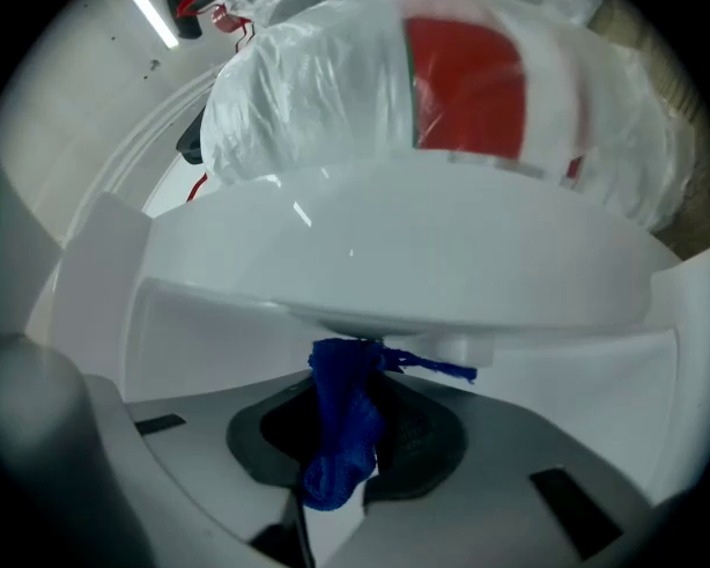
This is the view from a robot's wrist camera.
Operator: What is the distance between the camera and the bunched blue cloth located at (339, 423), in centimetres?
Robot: Maybe 7.6 centimetres.
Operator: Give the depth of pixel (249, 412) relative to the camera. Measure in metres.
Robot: It's 0.051 metres away.
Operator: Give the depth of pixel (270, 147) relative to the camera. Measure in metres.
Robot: It's 0.085 metres away.
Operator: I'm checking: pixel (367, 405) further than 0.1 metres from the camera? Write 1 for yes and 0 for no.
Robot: 0
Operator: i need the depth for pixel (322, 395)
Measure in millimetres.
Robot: 81 millimetres, roughly.
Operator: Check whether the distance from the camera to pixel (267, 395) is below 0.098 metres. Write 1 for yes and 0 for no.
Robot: 1
